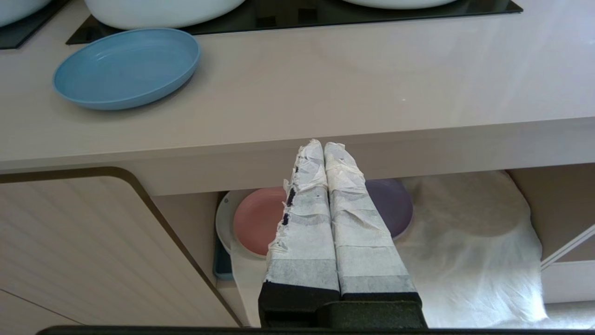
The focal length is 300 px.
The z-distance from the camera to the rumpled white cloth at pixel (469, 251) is 697 mm.
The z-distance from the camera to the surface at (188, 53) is 443 mm.
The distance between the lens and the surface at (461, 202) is 752 mm.
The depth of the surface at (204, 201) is 667 mm.
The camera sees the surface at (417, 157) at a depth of 373 mm.
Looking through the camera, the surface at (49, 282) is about 568 mm away.
